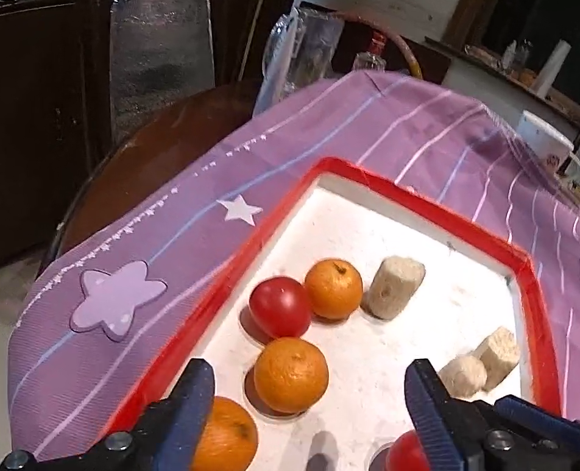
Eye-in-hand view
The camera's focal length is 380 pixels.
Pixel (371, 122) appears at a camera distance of 15.7in.
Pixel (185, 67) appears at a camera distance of 24.9in.
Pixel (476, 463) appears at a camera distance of 2.5in.
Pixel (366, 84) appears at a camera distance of 16.7in.
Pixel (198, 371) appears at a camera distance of 4.1in.
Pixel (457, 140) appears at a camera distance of 18.5in.
